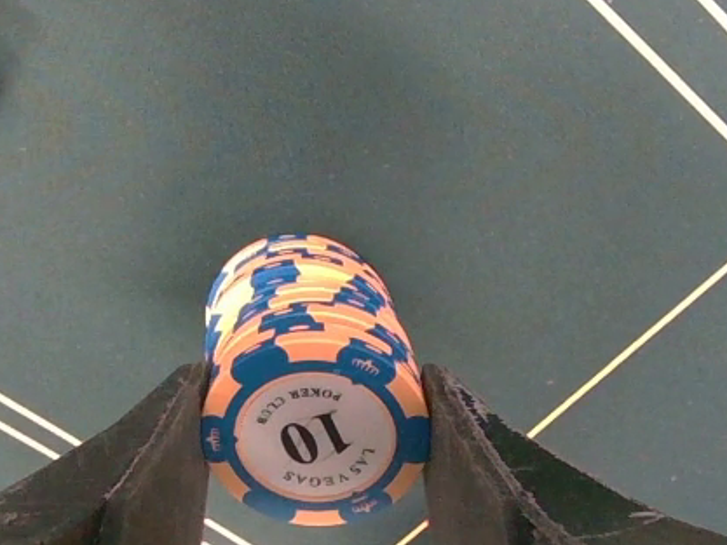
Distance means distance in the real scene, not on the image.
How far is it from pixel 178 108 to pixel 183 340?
5.3cm

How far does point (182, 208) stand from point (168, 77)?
2.7cm

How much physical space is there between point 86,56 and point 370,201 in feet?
0.205

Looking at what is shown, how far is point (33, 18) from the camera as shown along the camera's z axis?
5.53 inches

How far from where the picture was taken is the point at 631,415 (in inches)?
7.21

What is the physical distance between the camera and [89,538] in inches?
2.67

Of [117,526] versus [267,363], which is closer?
[117,526]

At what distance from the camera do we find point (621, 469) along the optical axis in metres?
0.190

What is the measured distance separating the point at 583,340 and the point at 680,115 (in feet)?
0.172

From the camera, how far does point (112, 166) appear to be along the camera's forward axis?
15.3 cm

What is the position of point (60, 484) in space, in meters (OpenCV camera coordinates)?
(-0.035, 0.025, 0.085)

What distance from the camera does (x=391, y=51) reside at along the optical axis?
145mm

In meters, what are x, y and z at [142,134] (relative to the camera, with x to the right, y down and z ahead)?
(-0.045, -0.028, 0.150)

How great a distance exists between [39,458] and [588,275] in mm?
139

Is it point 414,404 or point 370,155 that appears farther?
point 370,155

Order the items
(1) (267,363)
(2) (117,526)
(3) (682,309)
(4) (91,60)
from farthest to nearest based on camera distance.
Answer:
(3) (682,309) → (4) (91,60) → (1) (267,363) → (2) (117,526)

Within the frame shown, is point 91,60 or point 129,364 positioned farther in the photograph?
point 129,364

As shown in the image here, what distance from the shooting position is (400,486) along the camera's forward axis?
13.1 centimetres

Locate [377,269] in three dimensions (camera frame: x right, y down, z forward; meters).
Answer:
(0.003, -0.001, 0.165)

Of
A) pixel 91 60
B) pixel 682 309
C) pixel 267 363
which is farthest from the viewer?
pixel 682 309

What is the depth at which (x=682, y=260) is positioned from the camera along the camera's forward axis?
0.166 metres

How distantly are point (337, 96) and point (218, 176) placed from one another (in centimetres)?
2.9

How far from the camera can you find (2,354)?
171 millimetres
